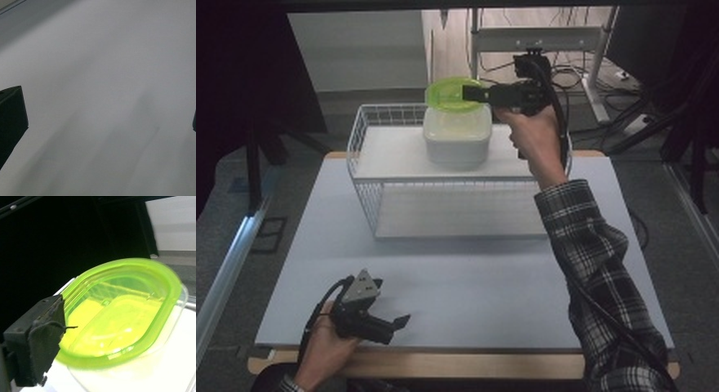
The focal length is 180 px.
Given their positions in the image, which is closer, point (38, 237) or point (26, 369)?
point (26, 369)

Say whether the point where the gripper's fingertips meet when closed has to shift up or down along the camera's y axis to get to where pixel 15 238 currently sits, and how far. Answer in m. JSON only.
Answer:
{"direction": "up", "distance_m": 0.303}

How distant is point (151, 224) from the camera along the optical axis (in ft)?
5.52

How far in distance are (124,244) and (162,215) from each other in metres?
0.50

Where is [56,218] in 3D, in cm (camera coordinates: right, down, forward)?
(-24.8, -46.3, 112.1)

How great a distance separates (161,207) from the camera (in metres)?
1.49

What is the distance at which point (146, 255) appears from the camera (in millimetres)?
1353

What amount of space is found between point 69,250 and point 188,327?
3.193 feet

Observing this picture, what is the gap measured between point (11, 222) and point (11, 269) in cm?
24.3

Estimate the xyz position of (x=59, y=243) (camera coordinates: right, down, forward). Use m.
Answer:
(-0.238, -0.327, 1.172)

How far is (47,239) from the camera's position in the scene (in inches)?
43.96

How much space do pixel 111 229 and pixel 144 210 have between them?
47.0cm

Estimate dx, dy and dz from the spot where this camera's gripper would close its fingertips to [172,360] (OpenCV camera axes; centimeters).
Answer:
(15.0, 14.8, 28.2)

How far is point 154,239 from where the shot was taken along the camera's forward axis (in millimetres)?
1783

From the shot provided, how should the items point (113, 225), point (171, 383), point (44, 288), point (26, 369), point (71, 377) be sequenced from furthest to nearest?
point (113, 225), point (44, 288), point (71, 377), point (171, 383), point (26, 369)

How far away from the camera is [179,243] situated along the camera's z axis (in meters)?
1.62

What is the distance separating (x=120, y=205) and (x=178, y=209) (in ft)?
1.85

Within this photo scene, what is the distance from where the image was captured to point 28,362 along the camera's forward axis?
74 mm

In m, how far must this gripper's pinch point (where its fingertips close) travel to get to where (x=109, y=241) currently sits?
1.35

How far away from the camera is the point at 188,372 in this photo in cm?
35.9

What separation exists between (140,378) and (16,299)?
919 mm

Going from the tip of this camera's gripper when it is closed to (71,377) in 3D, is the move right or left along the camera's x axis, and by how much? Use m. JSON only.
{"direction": "left", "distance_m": 0.093}

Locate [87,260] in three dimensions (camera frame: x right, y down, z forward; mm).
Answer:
(-71, -246, 1340)

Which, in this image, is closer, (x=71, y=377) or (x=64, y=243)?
(x=71, y=377)

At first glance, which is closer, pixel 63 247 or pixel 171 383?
pixel 171 383

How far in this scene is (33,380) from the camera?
0.08 meters

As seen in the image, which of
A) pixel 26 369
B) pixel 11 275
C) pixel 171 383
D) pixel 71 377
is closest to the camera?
pixel 26 369
